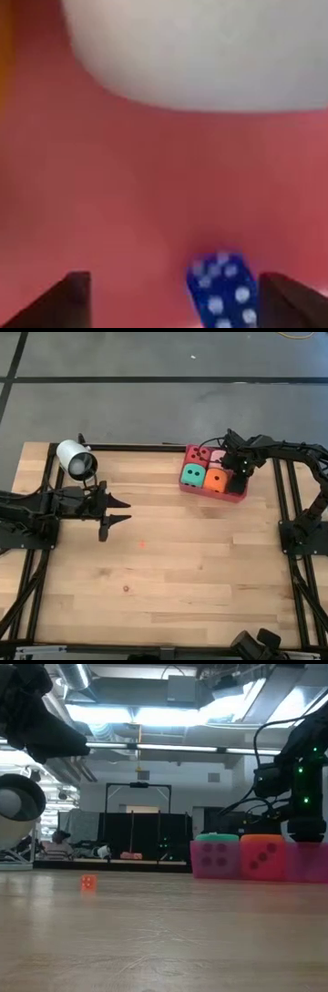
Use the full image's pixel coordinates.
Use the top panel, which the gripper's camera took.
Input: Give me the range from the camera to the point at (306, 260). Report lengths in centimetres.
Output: 13.4 cm
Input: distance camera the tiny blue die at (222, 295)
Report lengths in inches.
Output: 4.7 in
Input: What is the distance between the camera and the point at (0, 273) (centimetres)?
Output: 12.2 cm
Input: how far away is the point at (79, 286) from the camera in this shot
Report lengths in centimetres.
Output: 9.4 cm
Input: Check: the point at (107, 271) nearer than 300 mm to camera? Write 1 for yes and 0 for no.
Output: 1
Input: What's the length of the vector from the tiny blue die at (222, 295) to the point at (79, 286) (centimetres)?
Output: 3.8 cm
